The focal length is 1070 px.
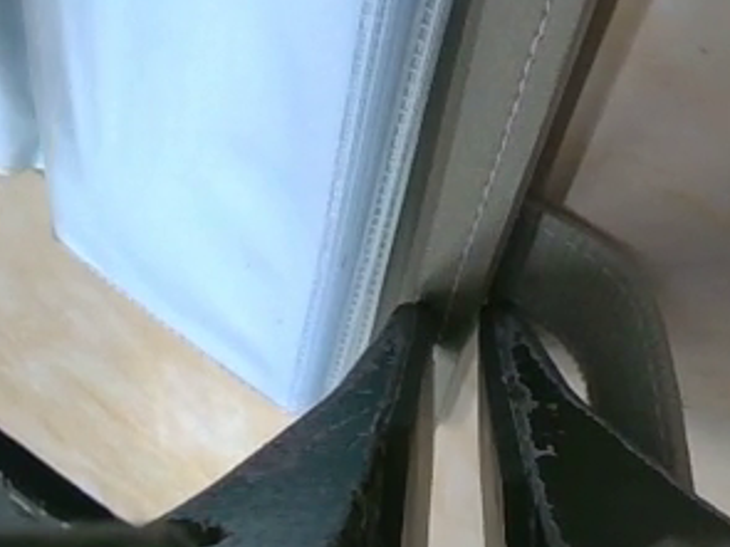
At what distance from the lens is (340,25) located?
10.8cm

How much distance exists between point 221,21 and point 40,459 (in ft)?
0.84

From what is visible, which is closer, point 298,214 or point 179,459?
point 298,214

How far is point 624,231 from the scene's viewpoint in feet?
0.41

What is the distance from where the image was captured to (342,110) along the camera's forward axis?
0.12 m

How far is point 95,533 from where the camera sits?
3.7cm

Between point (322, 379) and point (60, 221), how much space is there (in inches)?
2.19

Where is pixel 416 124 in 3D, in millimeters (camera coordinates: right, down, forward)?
(6, -16, 115)

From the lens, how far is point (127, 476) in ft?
0.97

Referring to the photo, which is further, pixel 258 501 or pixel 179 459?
pixel 179 459

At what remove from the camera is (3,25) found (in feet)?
0.51

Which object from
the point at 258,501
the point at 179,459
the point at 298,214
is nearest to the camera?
the point at 258,501

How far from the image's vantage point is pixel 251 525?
0.08 meters

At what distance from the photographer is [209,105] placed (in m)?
0.13

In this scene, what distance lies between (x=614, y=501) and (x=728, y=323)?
4.8 cm

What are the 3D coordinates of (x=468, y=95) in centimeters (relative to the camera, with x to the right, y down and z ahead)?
(1.1, -1.9, 11.2)

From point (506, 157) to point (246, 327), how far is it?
5.9 cm

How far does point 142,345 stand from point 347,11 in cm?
14.1

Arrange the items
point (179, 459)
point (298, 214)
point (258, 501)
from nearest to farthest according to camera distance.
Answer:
point (258, 501), point (298, 214), point (179, 459)

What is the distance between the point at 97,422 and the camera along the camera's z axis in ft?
0.93

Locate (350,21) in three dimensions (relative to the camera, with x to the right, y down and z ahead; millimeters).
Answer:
(-1, -25, 107)
